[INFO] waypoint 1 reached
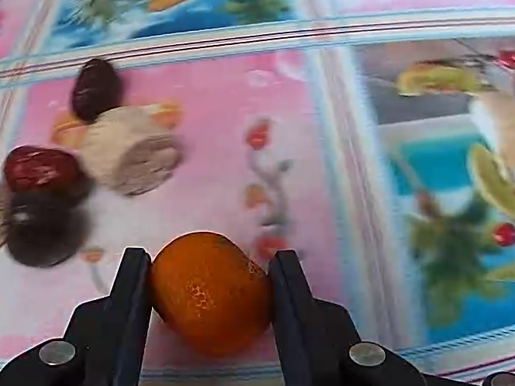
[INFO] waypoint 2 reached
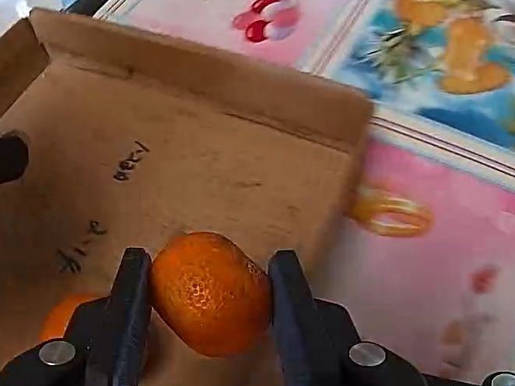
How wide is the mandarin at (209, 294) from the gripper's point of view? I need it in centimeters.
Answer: 3.3 cm
